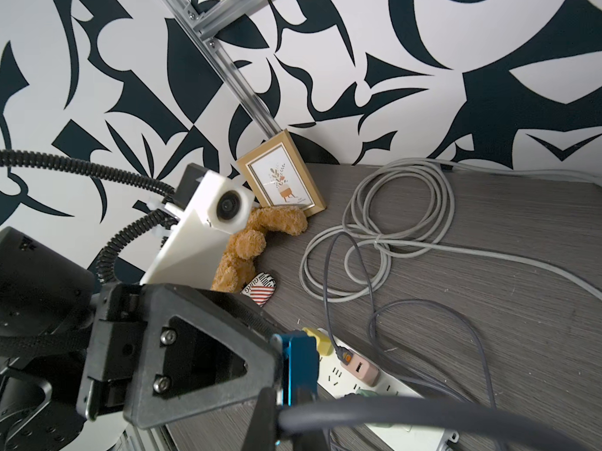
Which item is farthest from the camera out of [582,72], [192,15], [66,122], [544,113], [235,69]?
[235,69]

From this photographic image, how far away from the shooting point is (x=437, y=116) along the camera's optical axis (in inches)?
20.58

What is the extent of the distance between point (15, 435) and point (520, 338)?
1.677 ft

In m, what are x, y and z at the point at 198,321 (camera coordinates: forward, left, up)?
(0.138, 0.050, -0.043)

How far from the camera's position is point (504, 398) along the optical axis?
0.360 meters

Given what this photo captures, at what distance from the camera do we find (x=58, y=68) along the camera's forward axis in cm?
49.8

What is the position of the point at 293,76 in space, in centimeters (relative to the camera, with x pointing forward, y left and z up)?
(62.5, 1.8, 29.3)

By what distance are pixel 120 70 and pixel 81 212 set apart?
0.890 feet

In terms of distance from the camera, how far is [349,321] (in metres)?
0.519

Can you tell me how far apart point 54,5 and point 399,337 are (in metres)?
0.767

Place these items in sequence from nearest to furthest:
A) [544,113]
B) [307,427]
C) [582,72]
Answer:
1. [307,427]
2. [582,72]
3. [544,113]

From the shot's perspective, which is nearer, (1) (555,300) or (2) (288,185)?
(1) (555,300)

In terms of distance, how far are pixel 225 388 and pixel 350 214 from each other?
54.4 cm

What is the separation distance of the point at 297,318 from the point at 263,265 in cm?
18.2

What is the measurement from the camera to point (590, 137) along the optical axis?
16.52 inches

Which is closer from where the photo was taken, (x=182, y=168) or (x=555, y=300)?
(x=555, y=300)

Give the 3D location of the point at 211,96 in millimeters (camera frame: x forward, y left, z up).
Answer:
(695, 217, 285)

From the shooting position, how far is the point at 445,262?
48.5cm

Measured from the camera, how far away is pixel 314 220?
0.701m

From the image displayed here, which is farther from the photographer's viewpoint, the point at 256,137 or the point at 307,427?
the point at 256,137

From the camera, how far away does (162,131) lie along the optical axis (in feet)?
2.078

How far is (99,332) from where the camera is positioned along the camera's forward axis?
14.2 centimetres

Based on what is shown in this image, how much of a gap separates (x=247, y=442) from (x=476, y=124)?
0.560 metres
